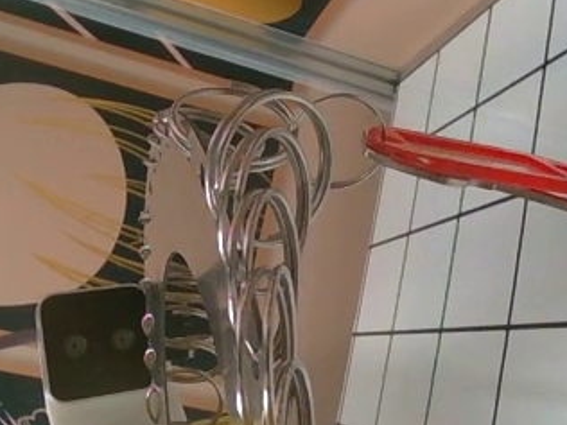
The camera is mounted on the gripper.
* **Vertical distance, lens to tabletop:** 0.275 m
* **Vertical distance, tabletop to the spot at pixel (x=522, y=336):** 0.000 m
